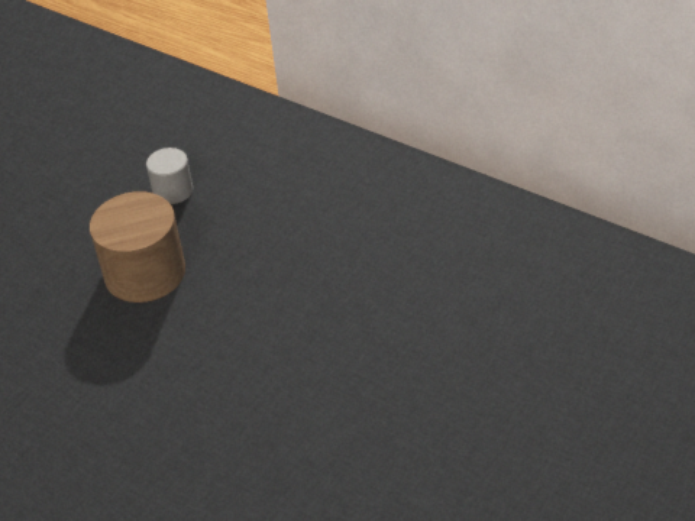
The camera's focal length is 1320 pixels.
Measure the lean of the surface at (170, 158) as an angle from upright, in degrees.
90
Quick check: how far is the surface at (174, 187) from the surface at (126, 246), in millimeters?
87
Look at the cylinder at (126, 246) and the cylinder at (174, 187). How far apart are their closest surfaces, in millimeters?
34
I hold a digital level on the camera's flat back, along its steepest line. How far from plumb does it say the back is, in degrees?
46
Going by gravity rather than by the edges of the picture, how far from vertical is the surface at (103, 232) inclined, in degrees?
90
